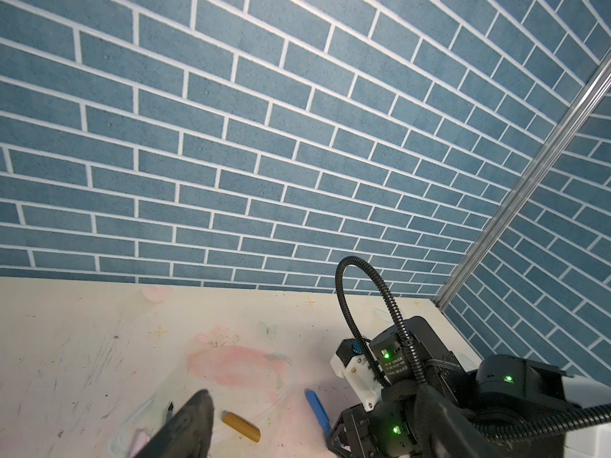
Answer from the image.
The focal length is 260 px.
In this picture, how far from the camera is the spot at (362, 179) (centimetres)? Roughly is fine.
56
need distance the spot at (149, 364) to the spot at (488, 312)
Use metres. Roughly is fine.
0.86
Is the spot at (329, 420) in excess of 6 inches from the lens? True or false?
True.
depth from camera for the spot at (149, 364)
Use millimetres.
393
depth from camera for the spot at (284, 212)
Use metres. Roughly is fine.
0.55
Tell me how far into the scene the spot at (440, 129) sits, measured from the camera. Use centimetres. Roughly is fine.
55
